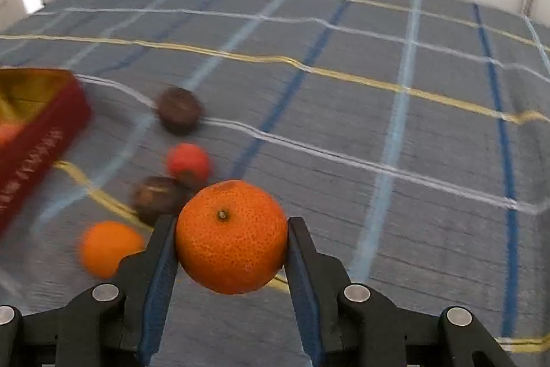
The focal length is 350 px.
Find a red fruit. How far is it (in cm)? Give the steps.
Pixel: (187, 158)
Endpoints: (167, 156), (211, 167)
Apparent size = √((211 - 167)² + (167 - 156)²) = 45 px
Real size ≈ 3.2 cm
Distance = focal length · real size / apparent size = 350 · 3.2 / 45 = 24.9 cm
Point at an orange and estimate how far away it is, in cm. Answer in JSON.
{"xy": [232, 228], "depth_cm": 10.4}
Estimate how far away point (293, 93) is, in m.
0.328
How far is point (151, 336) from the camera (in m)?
0.074
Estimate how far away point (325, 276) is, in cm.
8.7
